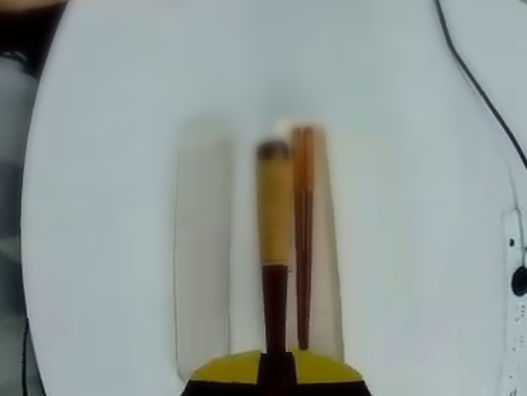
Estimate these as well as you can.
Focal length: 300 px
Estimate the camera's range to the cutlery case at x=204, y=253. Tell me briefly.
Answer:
The camera is 268 mm from the cutlery case at x=204, y=253.
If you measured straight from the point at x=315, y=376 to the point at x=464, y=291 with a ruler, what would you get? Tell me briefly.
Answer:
Approximately 275 mm.
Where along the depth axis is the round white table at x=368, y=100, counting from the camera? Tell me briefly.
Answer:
Depth: 299 mm.
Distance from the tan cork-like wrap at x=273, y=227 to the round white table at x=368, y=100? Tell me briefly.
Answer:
238 mm or so.
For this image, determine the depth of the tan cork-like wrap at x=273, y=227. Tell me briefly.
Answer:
Approximately 124 mm.
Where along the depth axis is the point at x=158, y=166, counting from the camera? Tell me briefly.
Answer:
It's about 282 mm away.
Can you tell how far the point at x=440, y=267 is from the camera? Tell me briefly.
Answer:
Around 269 mm.
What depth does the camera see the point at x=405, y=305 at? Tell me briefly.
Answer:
About 262 mm from the camera.
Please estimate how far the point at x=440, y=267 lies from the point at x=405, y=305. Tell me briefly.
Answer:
Estimated: 57 mm.
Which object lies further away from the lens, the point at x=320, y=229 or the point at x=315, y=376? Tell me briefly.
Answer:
That would be the point at x=320, y=229.
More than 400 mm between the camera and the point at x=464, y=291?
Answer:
no
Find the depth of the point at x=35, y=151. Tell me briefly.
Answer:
Estimated at 285 mm.
